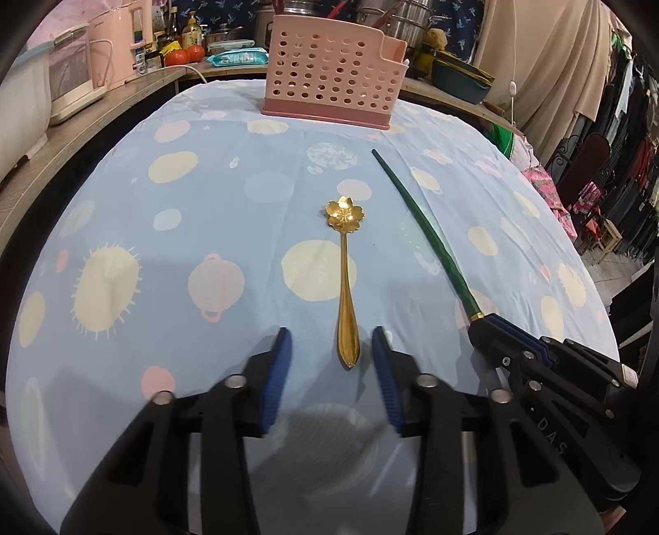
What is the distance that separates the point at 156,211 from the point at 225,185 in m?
0.062

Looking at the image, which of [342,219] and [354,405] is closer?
[354,405]

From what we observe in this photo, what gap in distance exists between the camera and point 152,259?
136 mm

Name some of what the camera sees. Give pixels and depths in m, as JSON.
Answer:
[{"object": "tablecloth", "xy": [206, 197], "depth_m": 0.177}]

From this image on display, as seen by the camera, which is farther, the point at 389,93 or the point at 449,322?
the point at 389,93

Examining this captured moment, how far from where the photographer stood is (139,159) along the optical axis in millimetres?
197

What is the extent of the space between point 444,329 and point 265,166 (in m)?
0.195

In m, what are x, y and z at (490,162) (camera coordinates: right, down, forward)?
(0.276, -0.180, 0.346)

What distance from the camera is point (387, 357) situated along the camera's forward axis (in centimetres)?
9.5

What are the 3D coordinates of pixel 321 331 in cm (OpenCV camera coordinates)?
(-0.5, 3.4, 13.2)

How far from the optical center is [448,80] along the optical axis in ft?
2.004

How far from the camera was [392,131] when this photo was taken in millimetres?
315

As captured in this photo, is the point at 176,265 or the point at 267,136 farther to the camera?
the point at 267,136

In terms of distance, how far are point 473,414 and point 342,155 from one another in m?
0.245

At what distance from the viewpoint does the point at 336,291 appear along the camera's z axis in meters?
0.149

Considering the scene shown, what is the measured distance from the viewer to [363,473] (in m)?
0.090

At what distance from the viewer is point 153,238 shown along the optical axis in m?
0.146

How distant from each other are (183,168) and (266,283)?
15.1 centimetres
